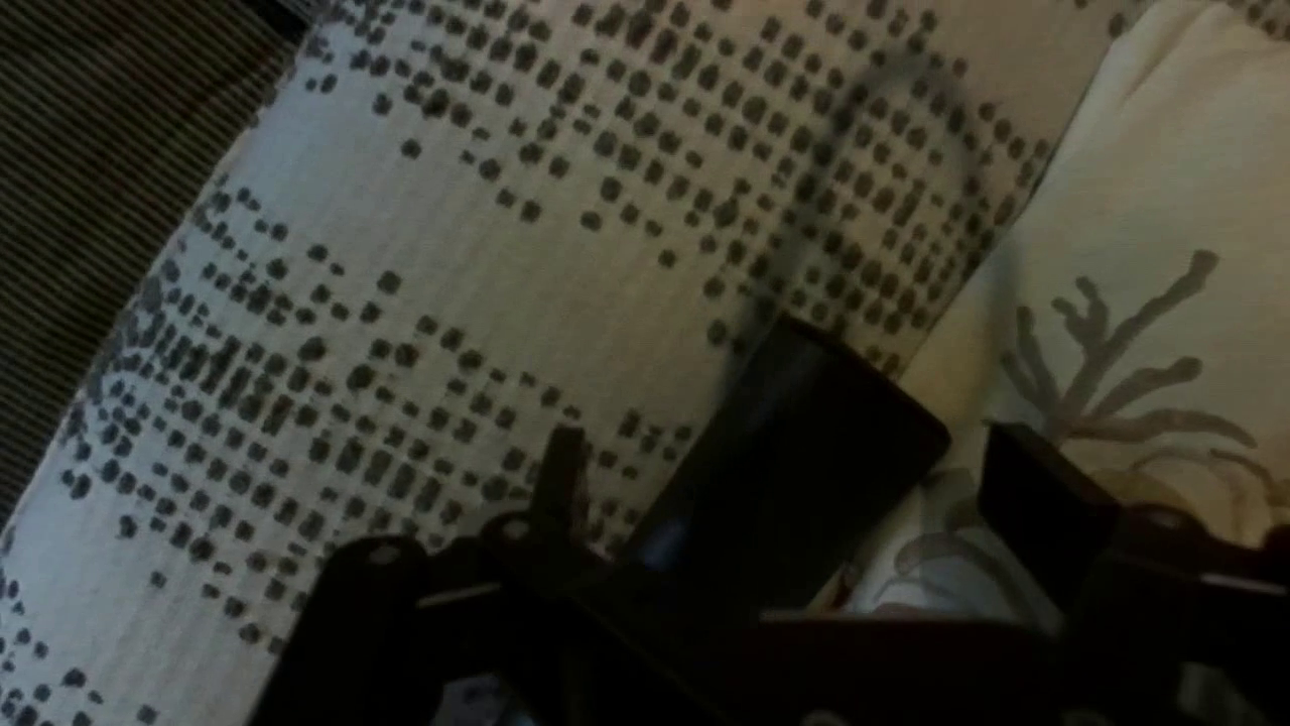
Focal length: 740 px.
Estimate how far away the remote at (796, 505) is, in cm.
17.5
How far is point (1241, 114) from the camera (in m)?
0.18
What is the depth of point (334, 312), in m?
0.18
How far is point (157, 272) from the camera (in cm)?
19.7
